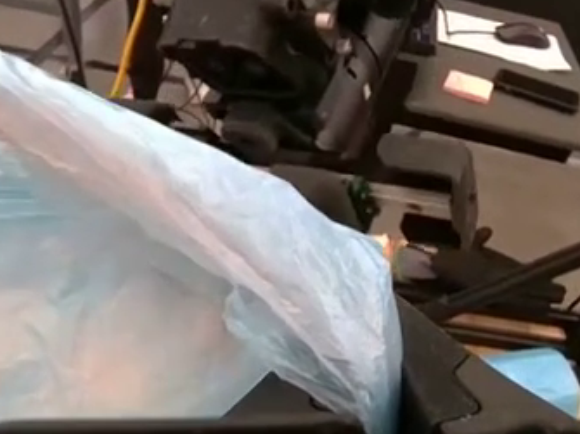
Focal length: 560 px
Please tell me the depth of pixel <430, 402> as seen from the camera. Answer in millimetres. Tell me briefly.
Roughly 65 millimetres from the viewpoint.

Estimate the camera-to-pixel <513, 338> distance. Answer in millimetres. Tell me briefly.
711 millimetres or so.

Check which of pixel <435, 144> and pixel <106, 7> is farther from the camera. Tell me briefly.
Pixel <106, 7> is deeper.

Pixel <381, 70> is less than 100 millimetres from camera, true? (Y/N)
N

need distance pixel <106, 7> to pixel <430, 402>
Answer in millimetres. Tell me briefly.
It's about 3214 millimetres.

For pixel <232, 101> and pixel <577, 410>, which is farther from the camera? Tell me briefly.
That's pixel <577, 410>.

